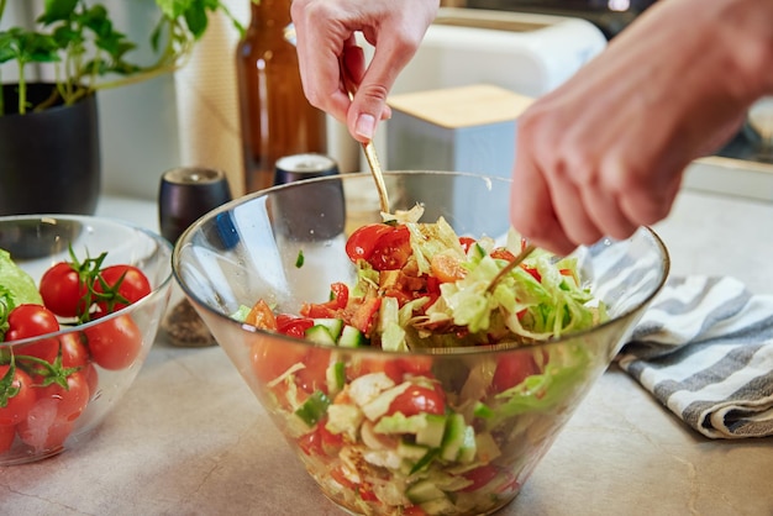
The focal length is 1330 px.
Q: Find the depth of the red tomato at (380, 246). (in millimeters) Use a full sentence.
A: The camera is separated from the red tomato at (380, 246) by 817 mm.
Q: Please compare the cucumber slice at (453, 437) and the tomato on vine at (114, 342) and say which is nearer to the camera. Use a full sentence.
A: Of the tomato on vine at (114, 342) and the cucumber slice at (453, 437), the one nearer the lens is the cucumber slice.
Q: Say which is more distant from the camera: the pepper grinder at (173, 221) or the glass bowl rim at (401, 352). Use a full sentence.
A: From the camera's viewpoint, the farther of the pepper grinder at (173, 221) and the glass bowl rim at (401, 352) is the pepper grinder.
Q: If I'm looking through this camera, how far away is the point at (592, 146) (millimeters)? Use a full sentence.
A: The scene depth at the point at (592, 146) is 595 mm.
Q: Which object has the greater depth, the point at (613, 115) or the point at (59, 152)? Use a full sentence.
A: Of the point at (613, 115) and the point at (59, 152), the more remote from the camera is the point at (59, 152).
